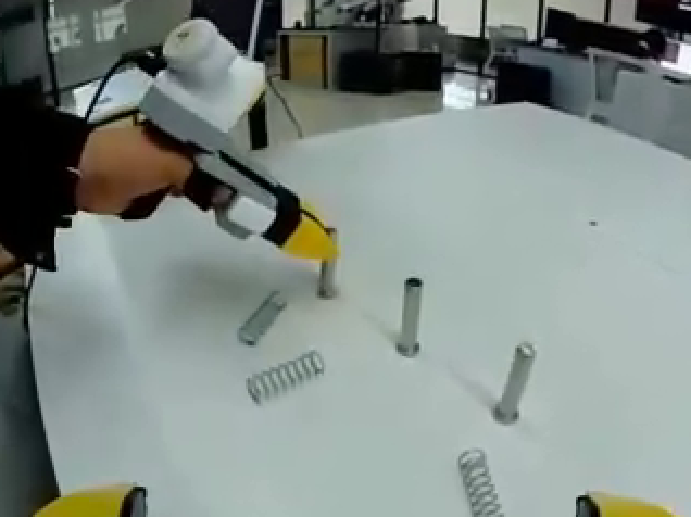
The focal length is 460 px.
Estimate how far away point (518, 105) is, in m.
1.074
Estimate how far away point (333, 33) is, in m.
4.497
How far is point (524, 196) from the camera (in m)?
0.563
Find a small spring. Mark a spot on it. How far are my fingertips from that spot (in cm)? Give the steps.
Where the fingertips would meet: pixel (365, 509), depth: about 12.5 cm
Small spring: pixel (281, 376), depth: about 30.9 cm
Ahead = object depth - fingertip depth = 30.9 - 12.5 = 18.4 cm
Right of the fingertips: about -5.2 cm
Down from the fingertips: about -0.9 cm
Distance = sqrt(ahead^2 + right^2 + down^2) = sqrt(18.4^2 + (-5.2)^2 + (-0.9)^2) = 19.1 cm
